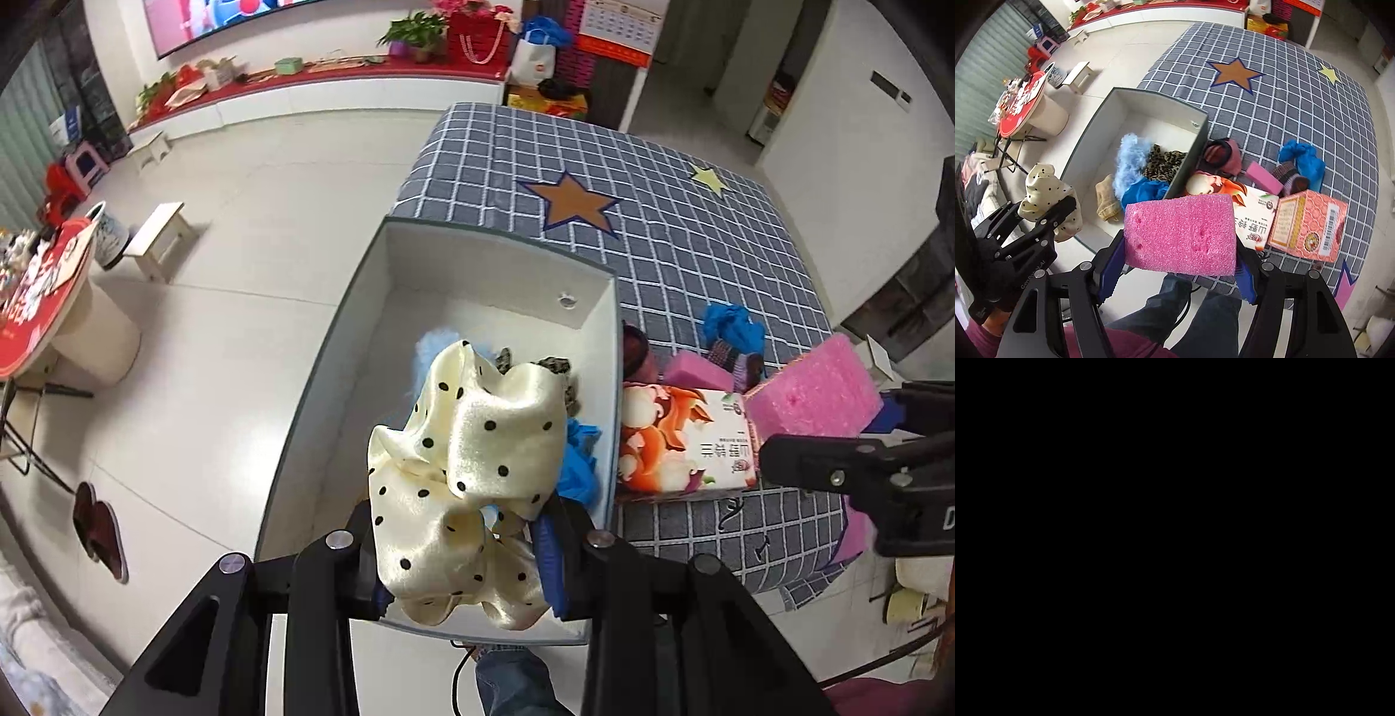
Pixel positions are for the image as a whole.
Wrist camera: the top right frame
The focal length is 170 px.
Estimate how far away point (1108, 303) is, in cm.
86.9
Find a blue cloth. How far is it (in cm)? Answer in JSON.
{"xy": [1144, 190], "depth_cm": 24.7}
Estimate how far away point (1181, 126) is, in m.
0.333
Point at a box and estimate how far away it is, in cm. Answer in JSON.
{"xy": [1109, 120], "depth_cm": 32.1}
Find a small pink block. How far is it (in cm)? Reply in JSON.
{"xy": [1263, 179], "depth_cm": 25.7}
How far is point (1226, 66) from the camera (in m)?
0.354
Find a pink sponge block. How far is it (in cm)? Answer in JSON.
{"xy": [1180, 233], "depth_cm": 9.1}
